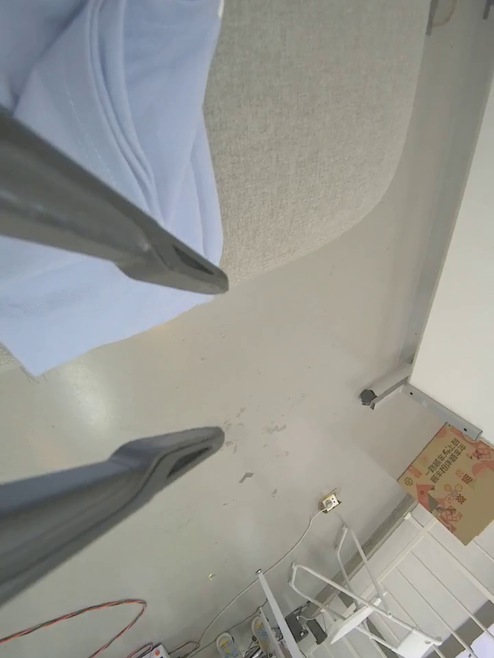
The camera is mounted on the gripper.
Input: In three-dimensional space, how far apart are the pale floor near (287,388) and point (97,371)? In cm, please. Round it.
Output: 57 cm.
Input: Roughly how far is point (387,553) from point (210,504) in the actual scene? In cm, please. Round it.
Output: 220 cm.
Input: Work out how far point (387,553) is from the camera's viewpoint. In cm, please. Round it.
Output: 255 cm.
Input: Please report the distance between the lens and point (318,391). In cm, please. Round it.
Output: 116 cm.
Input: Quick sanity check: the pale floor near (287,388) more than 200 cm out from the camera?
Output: No.
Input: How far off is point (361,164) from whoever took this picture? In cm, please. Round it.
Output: 30 cm.
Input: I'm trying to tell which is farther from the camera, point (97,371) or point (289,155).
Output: Point (97,371).
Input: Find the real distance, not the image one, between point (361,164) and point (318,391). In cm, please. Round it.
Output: 94 cm.
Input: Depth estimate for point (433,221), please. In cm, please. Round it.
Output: 100 cm.
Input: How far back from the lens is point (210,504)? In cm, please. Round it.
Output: 116 cm.
